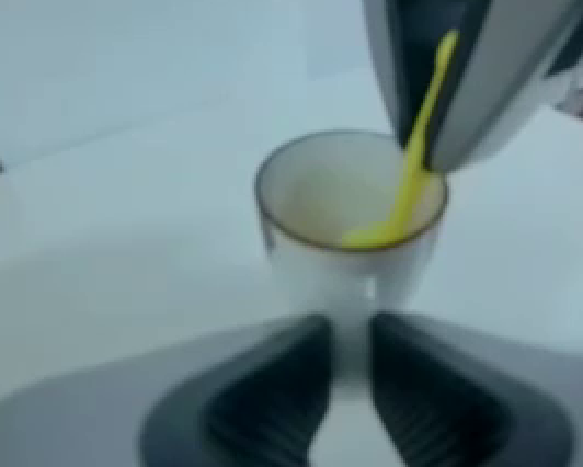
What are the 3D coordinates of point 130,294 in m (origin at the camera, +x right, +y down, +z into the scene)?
(-0.100, 0.040, 0.205)

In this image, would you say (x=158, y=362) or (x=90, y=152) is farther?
(x=90, y=152)

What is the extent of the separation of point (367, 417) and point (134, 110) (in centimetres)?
37.5

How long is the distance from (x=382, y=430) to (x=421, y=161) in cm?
12.2

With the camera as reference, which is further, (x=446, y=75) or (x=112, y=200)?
(x=112, y=200)

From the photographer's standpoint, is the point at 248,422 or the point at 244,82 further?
the point at 244,82

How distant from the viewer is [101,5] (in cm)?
27.0

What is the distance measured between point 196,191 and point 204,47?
20.0cm

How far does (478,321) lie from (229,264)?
6.07 inches

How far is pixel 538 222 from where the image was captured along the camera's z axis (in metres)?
0.215

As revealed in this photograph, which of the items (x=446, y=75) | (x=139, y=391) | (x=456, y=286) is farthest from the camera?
(x=456, y=286)

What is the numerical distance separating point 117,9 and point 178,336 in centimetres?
32.1

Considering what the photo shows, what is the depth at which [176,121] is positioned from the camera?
1.202 feet

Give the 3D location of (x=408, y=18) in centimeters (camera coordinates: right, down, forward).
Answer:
(4.4, -8.2, 10.4)

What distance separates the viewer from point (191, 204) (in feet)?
0.859

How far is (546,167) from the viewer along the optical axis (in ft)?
0.851

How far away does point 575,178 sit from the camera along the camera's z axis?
242 millimetres

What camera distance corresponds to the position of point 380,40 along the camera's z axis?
10.9cm

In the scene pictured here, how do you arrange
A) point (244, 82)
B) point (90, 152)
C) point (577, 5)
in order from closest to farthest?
point (577, 5)
point (90, 152)
point (244, 82)

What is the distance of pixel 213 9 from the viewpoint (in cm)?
32.5

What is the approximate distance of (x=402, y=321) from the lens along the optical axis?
0.080m

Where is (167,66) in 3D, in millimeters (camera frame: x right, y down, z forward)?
(-149, -185, 344)

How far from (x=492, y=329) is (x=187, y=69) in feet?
1.287
